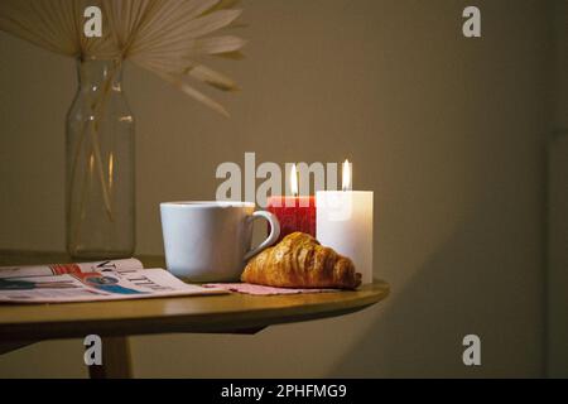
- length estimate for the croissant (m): 0.12
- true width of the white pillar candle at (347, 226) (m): 0.07
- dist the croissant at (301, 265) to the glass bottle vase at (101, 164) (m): 0.42
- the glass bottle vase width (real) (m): 0.09
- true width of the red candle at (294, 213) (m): 0.06
